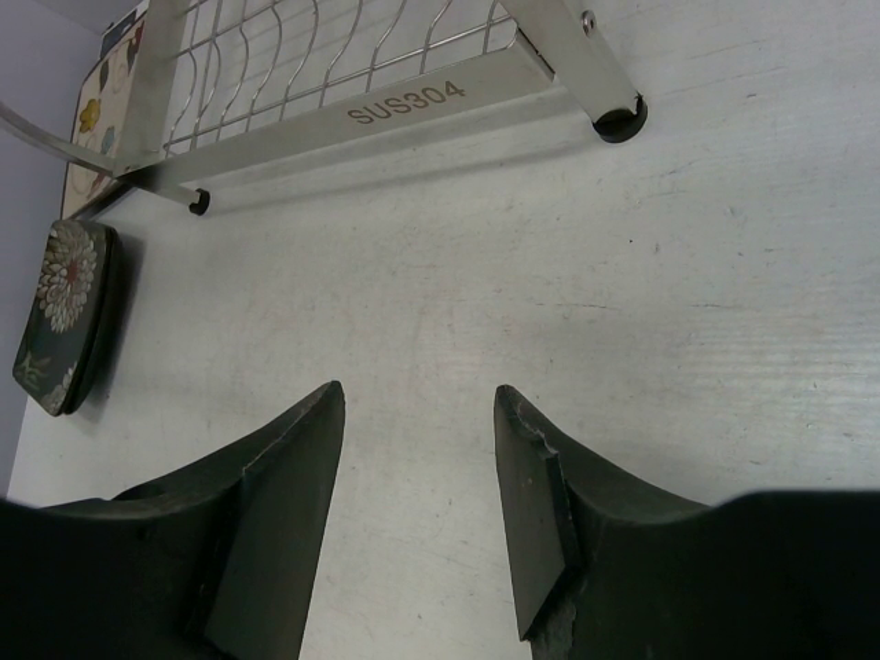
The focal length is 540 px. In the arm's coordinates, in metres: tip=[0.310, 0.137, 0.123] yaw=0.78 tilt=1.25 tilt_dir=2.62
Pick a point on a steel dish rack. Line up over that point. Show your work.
Steel dish rack: at (245, 83)
Where the gripper would land: (581, 430)
Gap right in the image ≈ -0.279 m
Gap up in the image ≈ 0.311 m
Image right, in the arm's axes = (cos(yaw), sin(yaw)) = (cos(0.78), sin(0.78)) = (0.711, 0.703)
Image up, in the arm's axes = (-sin(yaw), cos(yaw)) = (-0.703, 0.711)
Move = gap right × image right + gap up × image up = -0.279 × (0.711, 0.703) + 0.311 × (-0.703, 0.711) = (-0.417, 0.025) m
Target = tip + move = (0.310, 0.137) + (-0.417, 0.025) = (-0.107, 0.162) m
Distance to move = √((-0.417)² + 0.025²) = 0.418 m
Lined up before moving (within 0.02 m)? 0.418 ≥ 0.02, so no
